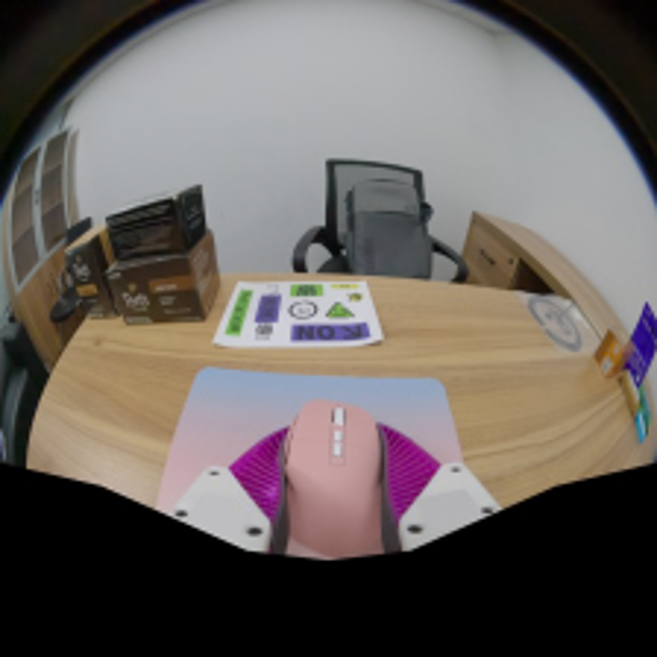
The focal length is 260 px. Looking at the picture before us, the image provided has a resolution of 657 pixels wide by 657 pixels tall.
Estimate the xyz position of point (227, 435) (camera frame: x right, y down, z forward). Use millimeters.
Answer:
(-90, 95, 200)

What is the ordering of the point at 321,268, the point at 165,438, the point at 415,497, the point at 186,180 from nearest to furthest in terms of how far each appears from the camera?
the point at 415,497
the point at 165,438
the point at 321,268
the point at 186,180

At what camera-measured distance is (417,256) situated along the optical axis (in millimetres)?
901

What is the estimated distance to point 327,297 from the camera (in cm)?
36.6

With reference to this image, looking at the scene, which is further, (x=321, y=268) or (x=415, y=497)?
(x=321, y=268)

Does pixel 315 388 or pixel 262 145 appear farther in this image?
pixel 262 145

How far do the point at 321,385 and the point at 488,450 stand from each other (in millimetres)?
184

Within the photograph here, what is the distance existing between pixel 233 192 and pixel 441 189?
1.24 m

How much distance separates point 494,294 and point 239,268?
1533 mm

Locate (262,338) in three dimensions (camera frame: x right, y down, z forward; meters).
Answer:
(-0.079, 0.013, 0.297)

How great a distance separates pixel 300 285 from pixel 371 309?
0.379ft

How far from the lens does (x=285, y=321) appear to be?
32.5cm

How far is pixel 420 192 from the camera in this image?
97.1cm

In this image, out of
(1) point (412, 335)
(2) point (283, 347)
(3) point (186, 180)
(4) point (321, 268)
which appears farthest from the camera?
(3) point (186, 180)

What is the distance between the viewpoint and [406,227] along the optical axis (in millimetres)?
901

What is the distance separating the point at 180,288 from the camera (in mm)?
281

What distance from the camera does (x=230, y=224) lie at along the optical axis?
1.41 meters

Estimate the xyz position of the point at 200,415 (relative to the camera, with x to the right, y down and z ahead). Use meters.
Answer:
(-0.122, 0.083, 0.212)

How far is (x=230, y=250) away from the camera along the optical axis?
1.52 meters

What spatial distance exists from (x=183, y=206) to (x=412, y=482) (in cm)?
32.1

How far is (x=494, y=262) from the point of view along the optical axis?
90.2 cm

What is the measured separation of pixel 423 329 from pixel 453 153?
4.668ft

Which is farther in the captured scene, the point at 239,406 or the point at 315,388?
the point at 315,388
